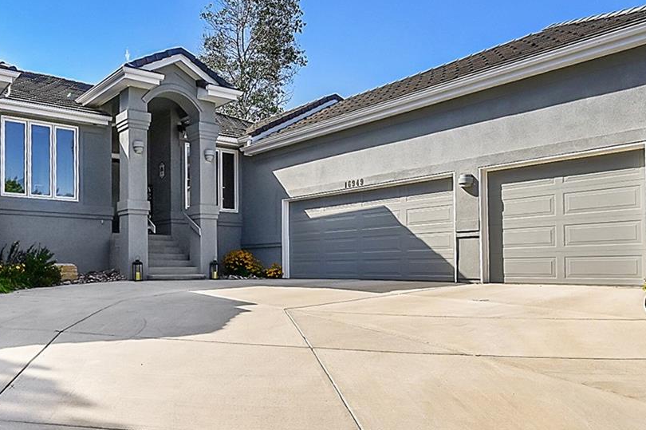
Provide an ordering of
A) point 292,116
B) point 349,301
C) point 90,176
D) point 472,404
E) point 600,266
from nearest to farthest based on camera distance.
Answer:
point 472,404
point 349,301
point 600,266
point 90,176
point 292,116

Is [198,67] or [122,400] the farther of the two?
[198,67]

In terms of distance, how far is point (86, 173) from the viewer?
12.3 metres

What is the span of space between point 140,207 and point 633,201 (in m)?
8.84

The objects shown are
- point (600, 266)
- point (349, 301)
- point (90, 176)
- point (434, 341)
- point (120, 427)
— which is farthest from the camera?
point (90, 176)

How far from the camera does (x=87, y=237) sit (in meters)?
12.2

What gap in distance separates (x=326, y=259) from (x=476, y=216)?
12.6 ft

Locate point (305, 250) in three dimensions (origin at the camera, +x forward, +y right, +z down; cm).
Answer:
(1411, -53, 84)

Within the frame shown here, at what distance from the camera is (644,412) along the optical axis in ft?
13.2

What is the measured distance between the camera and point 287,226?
1453 cm

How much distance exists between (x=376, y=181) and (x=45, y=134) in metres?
7.42

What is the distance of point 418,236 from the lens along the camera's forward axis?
12.0 metres

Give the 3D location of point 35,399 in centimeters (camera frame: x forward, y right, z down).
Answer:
(338, -185, 119)

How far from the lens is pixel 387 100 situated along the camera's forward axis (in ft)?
40.6

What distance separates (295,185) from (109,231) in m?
4.74

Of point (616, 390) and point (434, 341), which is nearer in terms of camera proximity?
point (616, 390)

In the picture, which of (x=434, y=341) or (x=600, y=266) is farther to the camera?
(x=600, y=266)

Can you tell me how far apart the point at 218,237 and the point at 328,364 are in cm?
1080

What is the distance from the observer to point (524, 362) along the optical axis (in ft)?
16.0

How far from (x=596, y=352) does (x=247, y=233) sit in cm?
1116

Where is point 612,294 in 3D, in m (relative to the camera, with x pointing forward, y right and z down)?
(8.53, 3.69, 1.03)

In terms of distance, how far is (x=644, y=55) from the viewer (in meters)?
9.64

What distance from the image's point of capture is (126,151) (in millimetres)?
11859
